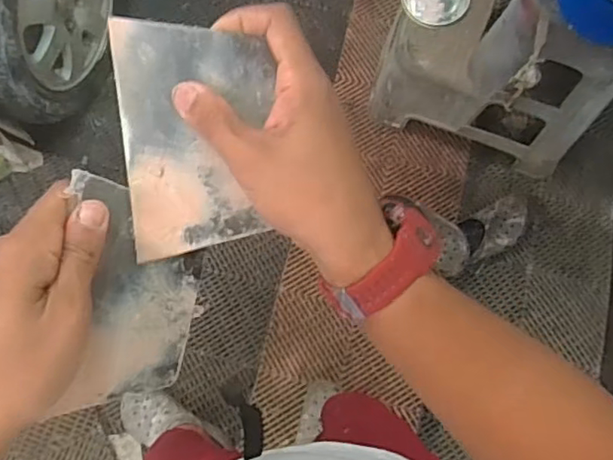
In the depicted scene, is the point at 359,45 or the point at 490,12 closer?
the point at 490,12

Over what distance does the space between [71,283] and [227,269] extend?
3.950 feet

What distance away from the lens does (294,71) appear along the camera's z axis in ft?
1.039

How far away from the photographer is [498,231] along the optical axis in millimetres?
1428

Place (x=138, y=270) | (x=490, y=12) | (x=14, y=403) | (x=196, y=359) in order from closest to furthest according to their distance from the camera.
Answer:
(x=14, y=403), (x=138, y=270), (x=490, y=12), (x=196, y=359)

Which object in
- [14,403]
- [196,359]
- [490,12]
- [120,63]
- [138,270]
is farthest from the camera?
[196,359]

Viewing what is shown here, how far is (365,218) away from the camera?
32.2 centimetres

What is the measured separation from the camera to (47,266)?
1.005ft

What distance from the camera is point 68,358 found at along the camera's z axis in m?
0.311

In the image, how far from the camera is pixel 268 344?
1.479 metres

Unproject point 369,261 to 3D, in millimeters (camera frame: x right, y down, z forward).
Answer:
(35, 17, 323)

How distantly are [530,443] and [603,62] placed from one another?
2.906 feet

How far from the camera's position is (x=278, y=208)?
1.030ft

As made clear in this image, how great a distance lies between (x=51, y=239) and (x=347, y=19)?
1445 millimetres

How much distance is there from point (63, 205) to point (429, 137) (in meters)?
1.332

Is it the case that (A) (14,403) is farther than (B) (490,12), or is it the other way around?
(B) (490,12)

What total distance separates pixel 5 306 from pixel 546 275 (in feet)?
4.591

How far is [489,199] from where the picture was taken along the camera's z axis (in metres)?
1.515

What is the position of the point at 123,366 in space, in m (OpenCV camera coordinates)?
(-0.116, 0.085, 0.378)

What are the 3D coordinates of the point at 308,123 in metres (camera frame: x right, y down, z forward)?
(0.001, -0.058, 0.311)

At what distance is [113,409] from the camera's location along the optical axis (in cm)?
143.5

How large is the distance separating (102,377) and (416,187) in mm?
1263

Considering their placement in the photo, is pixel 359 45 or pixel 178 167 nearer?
pixel 178 167
